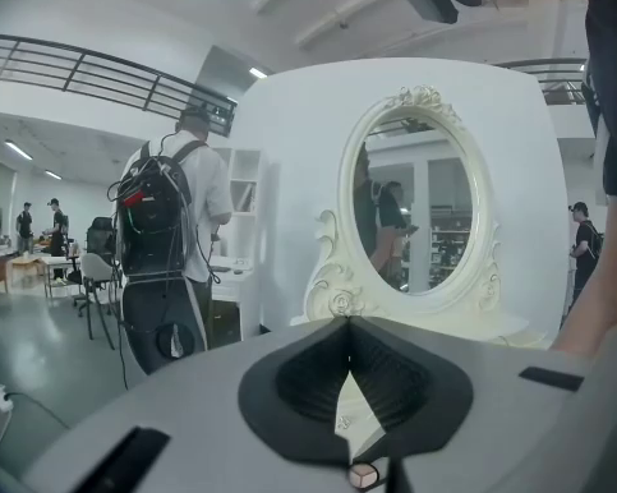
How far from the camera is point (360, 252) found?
1.637 ft

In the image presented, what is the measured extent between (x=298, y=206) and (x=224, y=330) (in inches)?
55.93

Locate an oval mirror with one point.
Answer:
[417,208]

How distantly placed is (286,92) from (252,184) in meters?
1.541

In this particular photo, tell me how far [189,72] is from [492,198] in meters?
5.010

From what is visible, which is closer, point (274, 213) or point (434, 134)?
point (434, 134)

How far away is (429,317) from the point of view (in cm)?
52.6

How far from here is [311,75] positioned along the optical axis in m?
1.866

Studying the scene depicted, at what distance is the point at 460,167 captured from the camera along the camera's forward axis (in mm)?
581

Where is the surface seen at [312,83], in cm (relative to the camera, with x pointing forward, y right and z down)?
(184.2, -2.3, -193.2)

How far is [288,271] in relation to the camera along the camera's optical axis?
1911 millimetres

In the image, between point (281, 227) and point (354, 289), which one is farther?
point (281, 227)

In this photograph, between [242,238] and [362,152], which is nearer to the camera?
[362,152]

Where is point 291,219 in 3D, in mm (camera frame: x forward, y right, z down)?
(1914, -168, -272)

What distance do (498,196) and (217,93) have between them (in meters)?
5.053

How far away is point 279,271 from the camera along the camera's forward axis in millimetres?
2006

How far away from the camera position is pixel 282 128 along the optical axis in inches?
85.21

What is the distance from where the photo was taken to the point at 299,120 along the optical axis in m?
1.946
